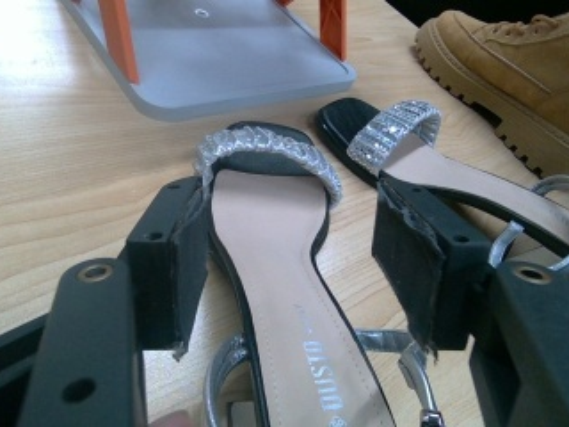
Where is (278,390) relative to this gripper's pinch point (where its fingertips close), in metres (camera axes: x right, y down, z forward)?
(-0.007, 0.061, 0.026)

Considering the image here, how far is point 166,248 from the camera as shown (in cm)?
7.7

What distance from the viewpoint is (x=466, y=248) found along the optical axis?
0.260ft

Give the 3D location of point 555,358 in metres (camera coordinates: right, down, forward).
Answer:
(0.038, 0.020, 0.055)

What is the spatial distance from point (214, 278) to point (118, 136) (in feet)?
0.387

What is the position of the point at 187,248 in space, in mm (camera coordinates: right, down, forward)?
(-22, 8, 88)

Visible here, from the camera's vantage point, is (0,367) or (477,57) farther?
(477,57)

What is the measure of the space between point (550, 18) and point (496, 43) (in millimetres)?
50

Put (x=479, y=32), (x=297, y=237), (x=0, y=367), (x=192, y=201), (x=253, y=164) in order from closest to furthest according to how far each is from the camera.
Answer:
1. (x=0, y=367)
2. (x=192, y=201)
3. (x=297, y=237)
4. (x=253, y=164)
5. (x=479, y=32)

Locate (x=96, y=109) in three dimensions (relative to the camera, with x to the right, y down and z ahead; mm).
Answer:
(-128, -71, 257)

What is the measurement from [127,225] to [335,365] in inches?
5.26

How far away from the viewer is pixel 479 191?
1.008ft

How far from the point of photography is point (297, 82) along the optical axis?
357 mm

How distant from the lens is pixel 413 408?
0.683ft

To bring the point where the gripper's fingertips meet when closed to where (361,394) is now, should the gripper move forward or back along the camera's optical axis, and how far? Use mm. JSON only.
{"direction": "forward", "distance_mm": 36}

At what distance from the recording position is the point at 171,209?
90 millimetres

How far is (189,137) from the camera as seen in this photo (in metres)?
0.273

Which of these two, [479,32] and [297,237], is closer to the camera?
[297,237]

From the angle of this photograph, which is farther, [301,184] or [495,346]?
[301,184]

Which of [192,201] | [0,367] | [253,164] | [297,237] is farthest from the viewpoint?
[253,164]

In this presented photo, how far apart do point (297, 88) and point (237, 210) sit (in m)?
0.172

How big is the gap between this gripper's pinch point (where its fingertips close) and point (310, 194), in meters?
0.148

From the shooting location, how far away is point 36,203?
198 mm

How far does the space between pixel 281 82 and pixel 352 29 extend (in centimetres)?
23.0

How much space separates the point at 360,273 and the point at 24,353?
0.211 m

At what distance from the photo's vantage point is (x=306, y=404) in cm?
13.7

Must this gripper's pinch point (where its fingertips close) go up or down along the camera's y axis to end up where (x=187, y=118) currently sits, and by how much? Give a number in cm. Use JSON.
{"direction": "up", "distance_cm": 7.3}
